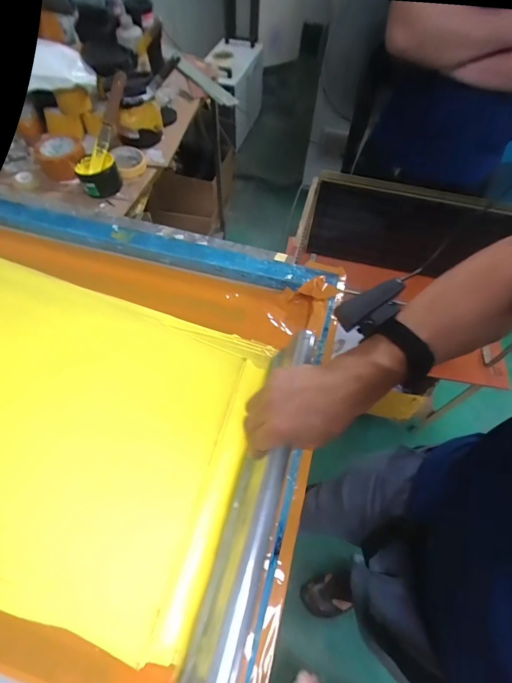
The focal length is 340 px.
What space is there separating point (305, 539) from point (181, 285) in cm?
98.5

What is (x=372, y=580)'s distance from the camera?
1.719ft

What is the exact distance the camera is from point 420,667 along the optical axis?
407 millimetres

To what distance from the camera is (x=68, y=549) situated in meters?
0.424

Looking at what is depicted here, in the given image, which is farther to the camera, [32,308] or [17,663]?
[32,308]

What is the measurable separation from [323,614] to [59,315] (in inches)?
44.60

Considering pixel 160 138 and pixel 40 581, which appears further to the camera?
pixel 160 138

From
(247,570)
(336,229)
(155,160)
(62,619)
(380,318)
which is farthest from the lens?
(336,229)

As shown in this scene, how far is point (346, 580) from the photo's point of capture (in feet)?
3.542

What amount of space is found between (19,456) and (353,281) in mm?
1088

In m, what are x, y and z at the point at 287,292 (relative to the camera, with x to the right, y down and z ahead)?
(0.055, -0.086, 0.601)

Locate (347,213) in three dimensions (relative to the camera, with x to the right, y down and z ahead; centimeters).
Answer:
(26.4, -36.8, 99.1)

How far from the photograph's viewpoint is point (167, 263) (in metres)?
0.631

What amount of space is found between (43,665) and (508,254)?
604mm

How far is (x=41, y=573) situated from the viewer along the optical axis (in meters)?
0.402

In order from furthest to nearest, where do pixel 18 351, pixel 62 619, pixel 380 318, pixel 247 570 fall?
pixel 18 351 → pixel 62 619 → pixel 380 318 → pixel 247 570

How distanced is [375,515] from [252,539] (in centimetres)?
29.9

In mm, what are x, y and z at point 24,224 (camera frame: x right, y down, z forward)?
(-448, -225, 665)

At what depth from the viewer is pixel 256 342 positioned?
22.00 inches

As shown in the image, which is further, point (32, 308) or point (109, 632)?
point (32, 308)

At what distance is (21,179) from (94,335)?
501mm

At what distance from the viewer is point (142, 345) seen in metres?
0.543

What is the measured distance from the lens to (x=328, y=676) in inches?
40.51
